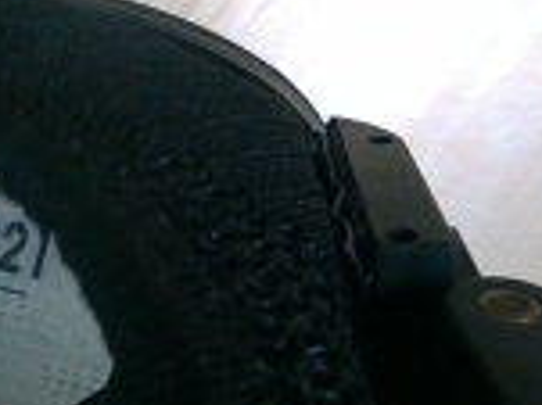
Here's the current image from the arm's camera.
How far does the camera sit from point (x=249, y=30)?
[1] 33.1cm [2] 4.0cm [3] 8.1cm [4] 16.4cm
4

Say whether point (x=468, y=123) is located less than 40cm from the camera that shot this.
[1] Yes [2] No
1

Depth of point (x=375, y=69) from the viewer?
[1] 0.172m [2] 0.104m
1

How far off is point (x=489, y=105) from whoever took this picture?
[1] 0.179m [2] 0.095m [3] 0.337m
1

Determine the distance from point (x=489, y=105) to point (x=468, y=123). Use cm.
0.7cm

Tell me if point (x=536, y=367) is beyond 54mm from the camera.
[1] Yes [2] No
1

